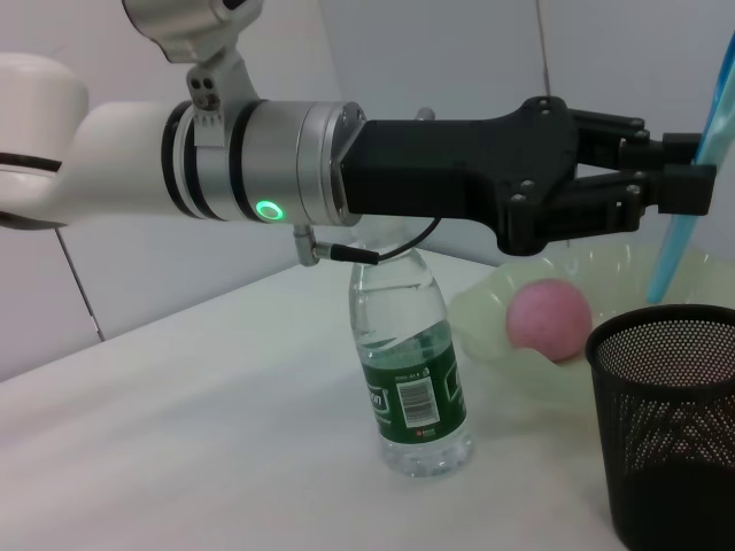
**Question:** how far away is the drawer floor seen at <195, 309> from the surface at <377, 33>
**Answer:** I can't see the drawer floor here.

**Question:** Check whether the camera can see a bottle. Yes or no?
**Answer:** yes

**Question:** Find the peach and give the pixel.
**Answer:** <550, 320>

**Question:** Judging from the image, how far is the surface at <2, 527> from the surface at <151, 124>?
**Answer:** around 33.3 centimetres

